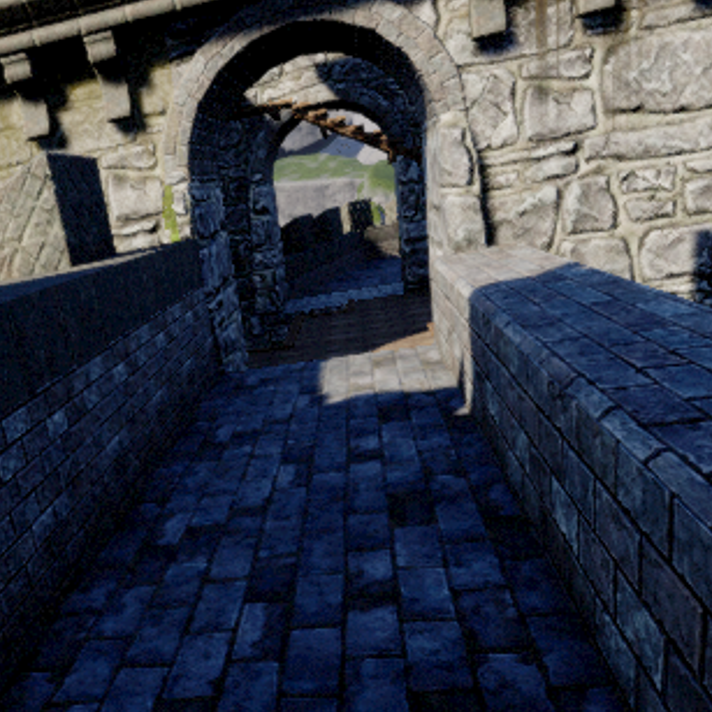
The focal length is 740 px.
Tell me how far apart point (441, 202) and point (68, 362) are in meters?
5.57

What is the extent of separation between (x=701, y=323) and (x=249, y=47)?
6.45 meters

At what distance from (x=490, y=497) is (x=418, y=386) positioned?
9.68 ft

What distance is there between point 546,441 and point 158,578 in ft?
7.27

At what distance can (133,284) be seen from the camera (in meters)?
6.17

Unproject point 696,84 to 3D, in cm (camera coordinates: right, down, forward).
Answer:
(329, -260, 893)

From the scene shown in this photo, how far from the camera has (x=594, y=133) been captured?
899cm

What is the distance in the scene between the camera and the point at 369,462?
222 inches

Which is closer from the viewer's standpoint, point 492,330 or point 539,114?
point 492,330

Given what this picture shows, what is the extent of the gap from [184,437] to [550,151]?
5077mm

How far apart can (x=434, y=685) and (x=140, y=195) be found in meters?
7.44

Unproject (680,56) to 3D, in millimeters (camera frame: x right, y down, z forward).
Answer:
(3097, -2860, 8874)

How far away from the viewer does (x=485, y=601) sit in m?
3.59

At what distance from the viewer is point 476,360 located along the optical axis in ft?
19.4

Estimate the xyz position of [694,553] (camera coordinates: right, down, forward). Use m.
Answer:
(0.86, 0.53, 2.09)

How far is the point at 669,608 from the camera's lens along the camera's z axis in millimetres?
2282

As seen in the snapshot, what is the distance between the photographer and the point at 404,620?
3.43 m

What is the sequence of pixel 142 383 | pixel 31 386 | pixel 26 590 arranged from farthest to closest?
1. pixel 142 383
2. pixel 31 386
3. pixel 26 590

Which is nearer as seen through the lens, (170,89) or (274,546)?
(274,546)

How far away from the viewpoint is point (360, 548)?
4.27 meters

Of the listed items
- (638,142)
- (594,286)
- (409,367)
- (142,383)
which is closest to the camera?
(594,286)

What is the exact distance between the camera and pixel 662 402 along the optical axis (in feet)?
9.50

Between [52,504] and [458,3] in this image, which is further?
[458,3]
